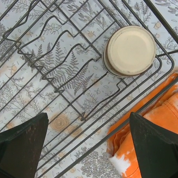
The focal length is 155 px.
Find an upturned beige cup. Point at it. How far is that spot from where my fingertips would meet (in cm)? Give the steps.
Where the fingertips would meet: at (88, 116), depth ~ 14.9 cm
Upturned beige cup: at (131, 50), depth ~ 20.5 cm
Ahead = object depth - fingertip depth = 20.5 - 14.9 = 5.6 cm
Right of the fingertips ~ 5.6 cm
Down from the fingertips ~ -8.0 cm
Total distance = sqrt(ahead**2 + right**2 + down**2) = sqrt(5.6**2 + 5.6**2 + (-8.0)**2) = 11.3 cm
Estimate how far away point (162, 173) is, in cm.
8.2
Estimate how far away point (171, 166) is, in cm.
7.3
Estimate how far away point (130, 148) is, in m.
0.265
